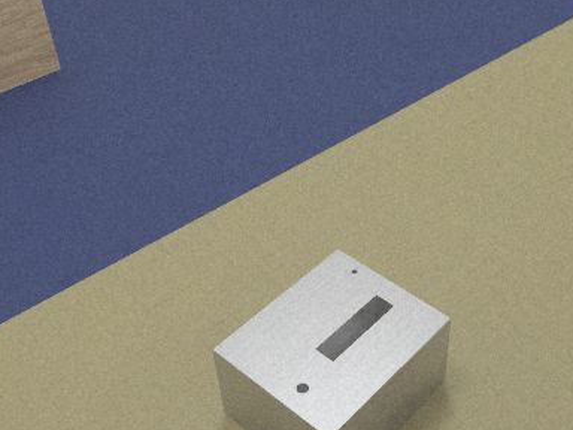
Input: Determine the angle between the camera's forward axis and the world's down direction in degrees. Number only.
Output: 48
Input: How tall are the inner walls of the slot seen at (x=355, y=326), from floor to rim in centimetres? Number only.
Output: 3
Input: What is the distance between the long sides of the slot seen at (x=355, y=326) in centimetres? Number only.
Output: 2
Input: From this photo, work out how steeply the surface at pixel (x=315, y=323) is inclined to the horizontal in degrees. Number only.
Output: 0
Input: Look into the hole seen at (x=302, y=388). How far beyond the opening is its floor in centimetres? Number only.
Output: 1
